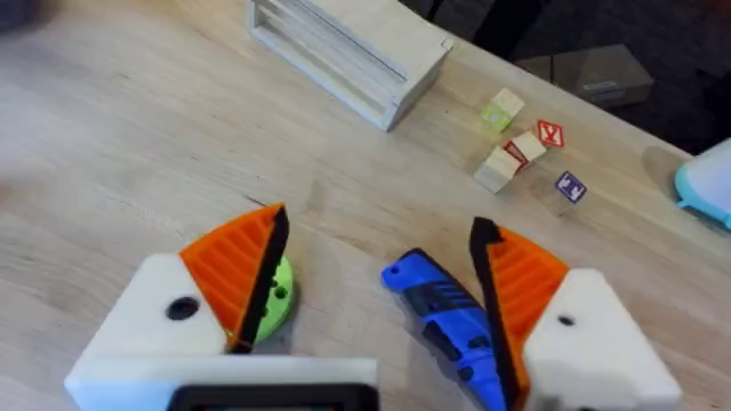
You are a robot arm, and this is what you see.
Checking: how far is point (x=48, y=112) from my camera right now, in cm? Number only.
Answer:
35.1
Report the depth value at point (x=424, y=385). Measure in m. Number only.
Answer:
0.332
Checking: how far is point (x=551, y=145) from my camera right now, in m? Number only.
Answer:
0.441
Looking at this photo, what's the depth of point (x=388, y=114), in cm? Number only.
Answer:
40.7
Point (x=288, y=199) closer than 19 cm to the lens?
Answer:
no
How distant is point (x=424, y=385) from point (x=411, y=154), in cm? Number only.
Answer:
21.5
